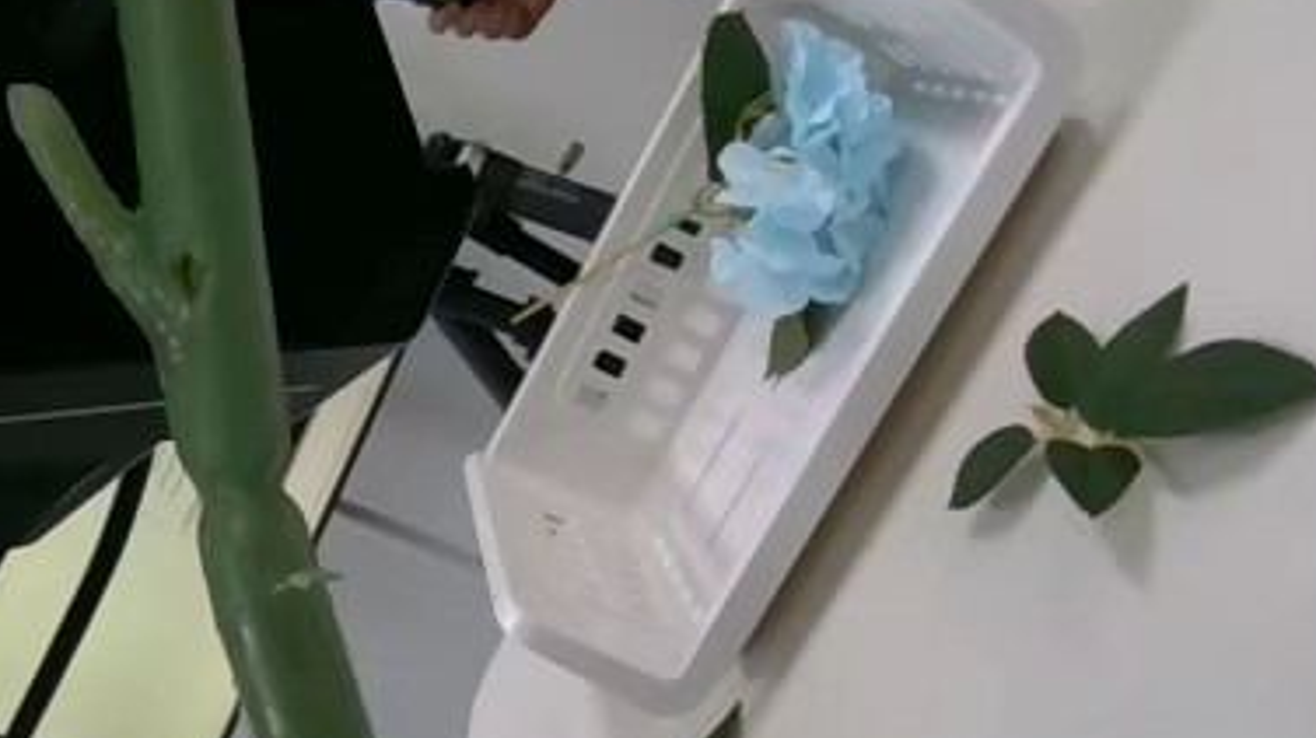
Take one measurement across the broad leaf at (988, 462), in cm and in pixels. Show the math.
True size ≈ 4.0 cm
Edges: (953, 498), (1025, 426)
Apparent size = √((1025 - 953)² + (498 - 426)²) = 102 px
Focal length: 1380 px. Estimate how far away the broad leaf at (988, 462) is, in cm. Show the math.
Distance = focal length · true size / apparent size = 1380 · 4.0 / 102 = 54.1 cm
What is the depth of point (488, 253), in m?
1.336
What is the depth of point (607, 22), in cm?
228.8
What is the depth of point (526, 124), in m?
2.324
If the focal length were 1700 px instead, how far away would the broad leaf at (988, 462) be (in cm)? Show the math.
Distance = focal length · true size / apparent size = 1700 · 4.0 / 102 = 66.7 cm
